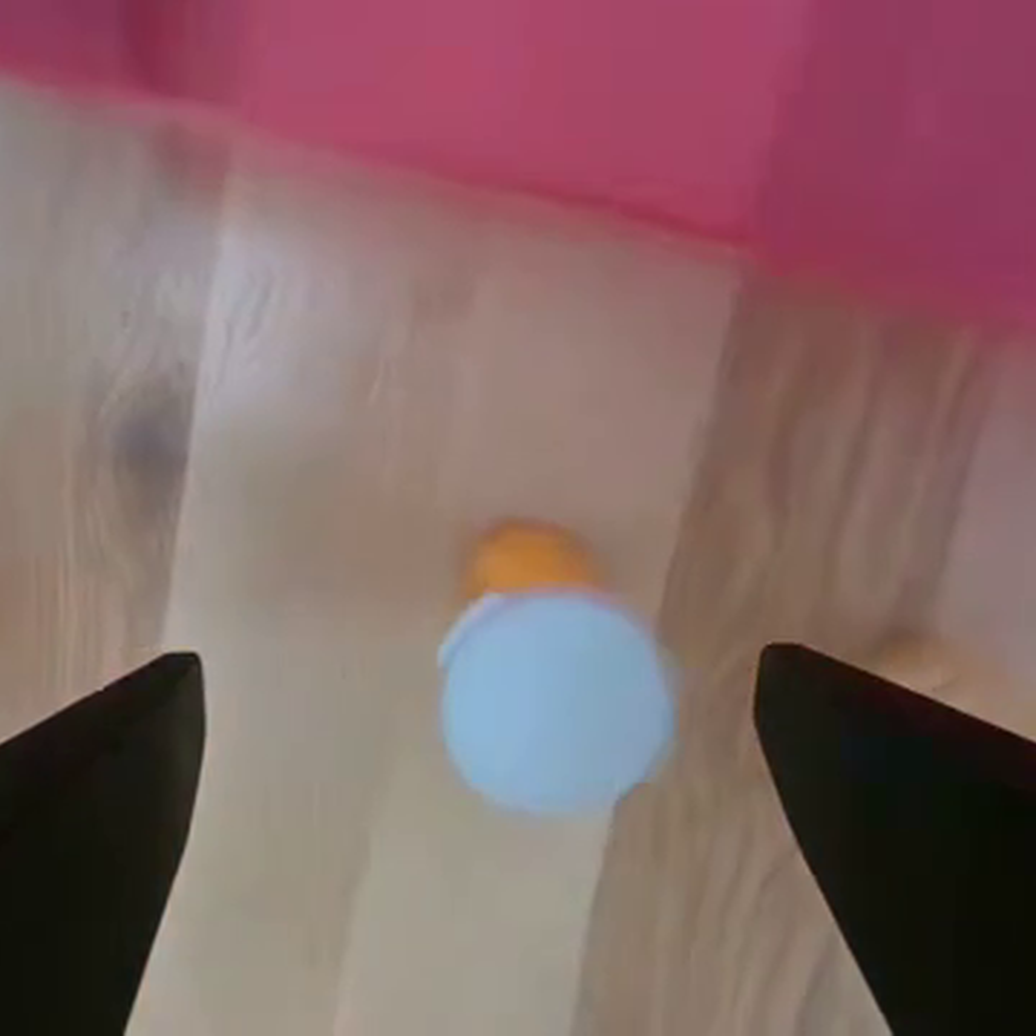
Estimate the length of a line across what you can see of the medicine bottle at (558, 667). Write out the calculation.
Actual size ~ 2.6 cm
Edge pixels: (441, 667), (671, 667)
Apparent size = 671 - 441 = 230 px
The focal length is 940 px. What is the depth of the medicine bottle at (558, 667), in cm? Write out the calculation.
Depth = focal length * actual size / apparent size = 940 * 2.6 / 230 = 10.6 cm
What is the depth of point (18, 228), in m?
0.159
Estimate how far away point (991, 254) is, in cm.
15.0
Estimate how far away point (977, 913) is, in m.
0.071
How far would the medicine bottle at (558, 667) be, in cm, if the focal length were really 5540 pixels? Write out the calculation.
Depth = focal length * actual size / apparent size = 5540 * 2.6 / 230 = 62.6 cm
